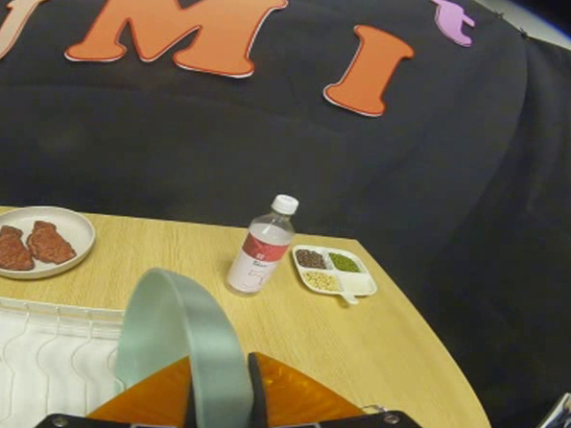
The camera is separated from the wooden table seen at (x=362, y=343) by 44.6 cm.
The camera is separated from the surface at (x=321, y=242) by 69.8 cm.
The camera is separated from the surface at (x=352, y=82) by 55.7 cm.
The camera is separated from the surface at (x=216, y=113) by 52.3 cm.
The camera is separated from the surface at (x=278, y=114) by 55.8 cm.
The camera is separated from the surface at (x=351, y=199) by 72.2 cm.
